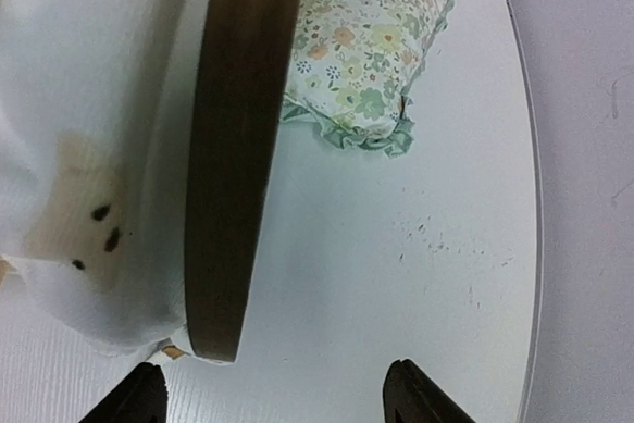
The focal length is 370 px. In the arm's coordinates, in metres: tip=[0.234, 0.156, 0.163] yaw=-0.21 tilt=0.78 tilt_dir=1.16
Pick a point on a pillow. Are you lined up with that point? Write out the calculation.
Pillow: at (374, 10)
Going straight down, the gripper lands at: (231, 335)
Gap right in the image ~ 0.110 m
Gap up in the image ~ 0.253 m
Image right, in the arm's axes = (cos(yaw), sin(yaw)) = (cos(-0.21), sin(-0.21)) = (0.978, -0.208)
Image up, in the arm's axes = (-sin(yaw), cos(yaw)) = (0.208, 0.978)
Move = gap right * image right + gap up * image up = 0.110 * (0.978, -0.208) + 0.253 * (0.208, 0.978) = (0.160, 0.225) m
Goal = tip + move = (0.234, 0.156) + (0.160, 0.225) = (0.394, 0.381) m
Length of the move = sqrt(0.160**2 + 0.225**2) = 0.276 m
Lined up (within 0.02 m)? 0.276 >= 0.02, so no
